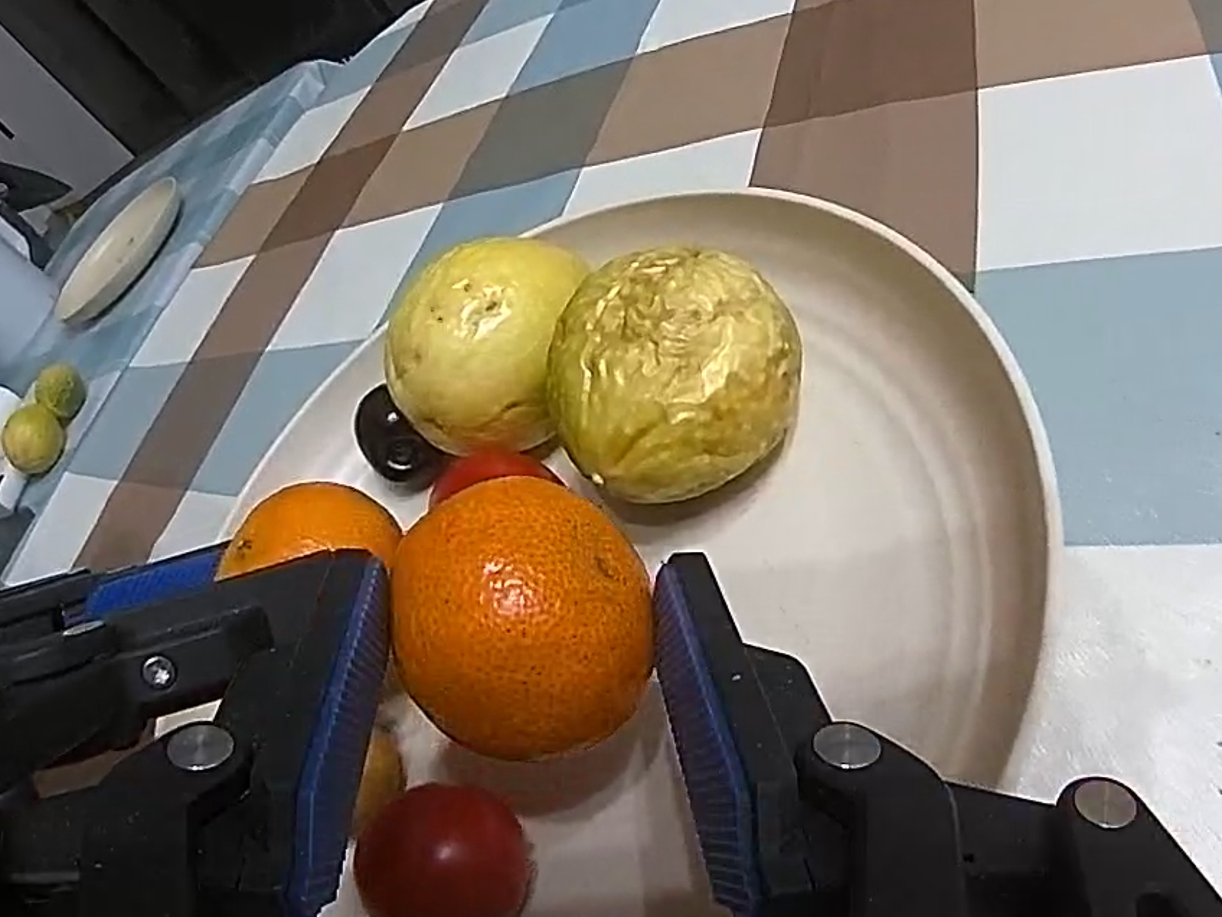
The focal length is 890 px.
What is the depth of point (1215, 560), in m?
0.108
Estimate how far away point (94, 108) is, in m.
2.785
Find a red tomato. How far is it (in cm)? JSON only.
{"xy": [441, 860], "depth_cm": 12.6}
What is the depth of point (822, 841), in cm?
6.7
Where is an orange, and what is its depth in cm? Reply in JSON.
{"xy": [520, 600], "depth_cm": 11.3}
